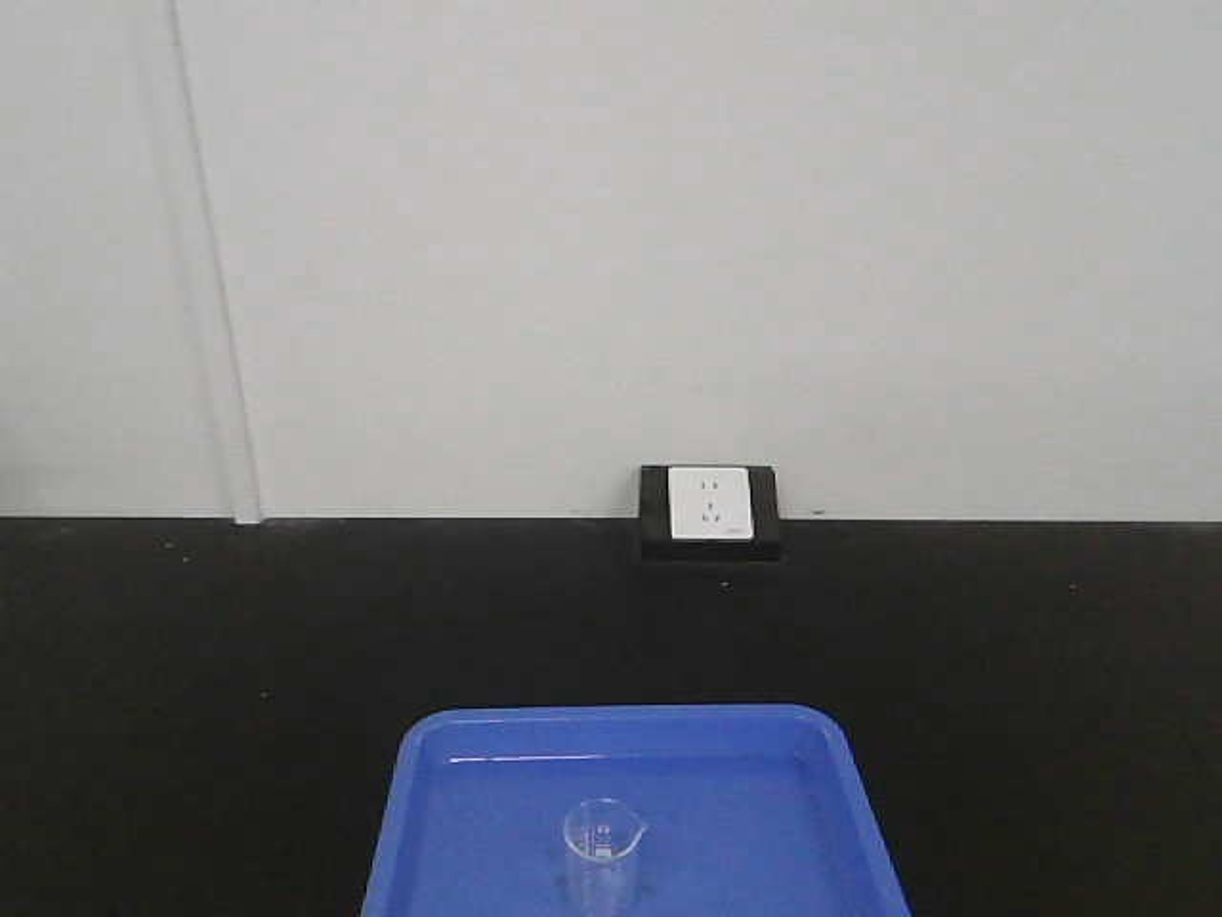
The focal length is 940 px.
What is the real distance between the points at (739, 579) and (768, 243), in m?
0.34
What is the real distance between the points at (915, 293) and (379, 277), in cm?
54.5
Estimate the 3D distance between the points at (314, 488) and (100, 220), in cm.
34.1
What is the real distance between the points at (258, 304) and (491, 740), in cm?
52.2
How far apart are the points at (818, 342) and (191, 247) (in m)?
0.64
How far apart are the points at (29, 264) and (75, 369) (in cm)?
11.3
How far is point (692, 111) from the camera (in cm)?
88.0
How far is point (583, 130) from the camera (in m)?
0.89
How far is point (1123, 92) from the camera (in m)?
0.87
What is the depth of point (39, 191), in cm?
90.8
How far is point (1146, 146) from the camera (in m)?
0.89
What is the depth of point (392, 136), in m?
0.89
